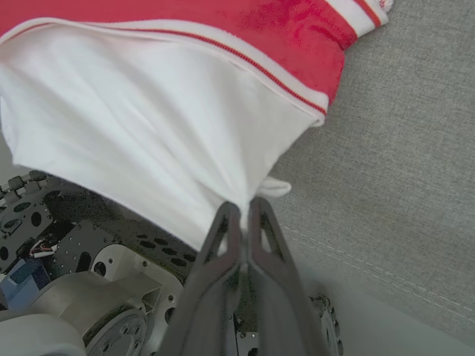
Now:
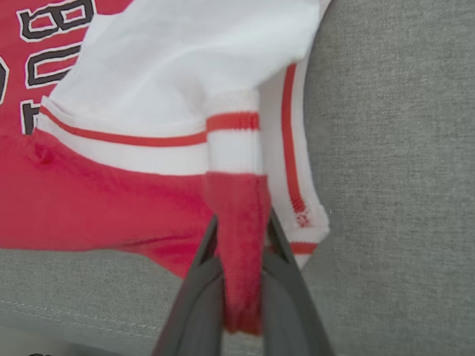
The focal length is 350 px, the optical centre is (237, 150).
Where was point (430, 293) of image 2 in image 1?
[310, 183]
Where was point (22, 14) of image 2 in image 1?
out of view
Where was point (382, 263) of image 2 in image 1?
[290, 160]
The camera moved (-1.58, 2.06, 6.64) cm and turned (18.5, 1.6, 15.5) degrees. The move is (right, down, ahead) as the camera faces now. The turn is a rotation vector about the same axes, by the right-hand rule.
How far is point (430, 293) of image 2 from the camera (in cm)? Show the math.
Same point in image 1: (310, 183)
Lens distortion: small
Without the rotation = (310, 183) rotated by (-18.5, -1.6, -15.5) degrees = (328, 281)
Disparity in x = 328 − 430 = -102 px
Pixels from centre = 328 − 237 = 91 px
Depth = (focal length × move right − pixels from centre × move ahead) ÷ disparity = (350 × (-1.58) − 91 × 6.64) ÷ (-102) = (-553 − 604.24) ÷ (-102) = -1157.24 ÷ (-102) = 11.3 cm
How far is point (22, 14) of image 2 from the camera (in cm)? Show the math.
Same point in image 1: out of view, so can't triangulate
Estimated depth ≈ 20.9 cm
